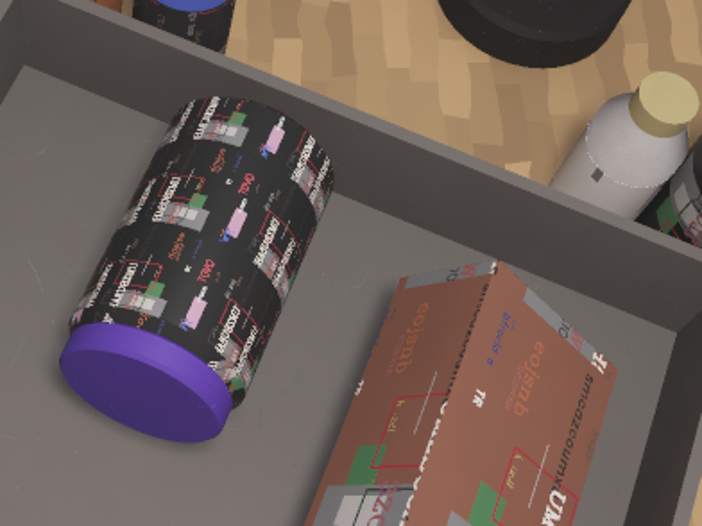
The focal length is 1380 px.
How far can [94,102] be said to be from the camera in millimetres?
753

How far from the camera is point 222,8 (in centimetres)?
69.0

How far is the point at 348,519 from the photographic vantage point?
23.58 inches

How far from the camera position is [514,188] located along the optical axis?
2.292 feet

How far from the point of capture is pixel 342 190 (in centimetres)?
75.4

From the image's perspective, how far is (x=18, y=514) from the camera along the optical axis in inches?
25.44

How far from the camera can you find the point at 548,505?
2.089 ft

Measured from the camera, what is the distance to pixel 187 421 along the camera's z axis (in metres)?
0.63

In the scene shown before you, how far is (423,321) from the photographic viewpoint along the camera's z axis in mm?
648
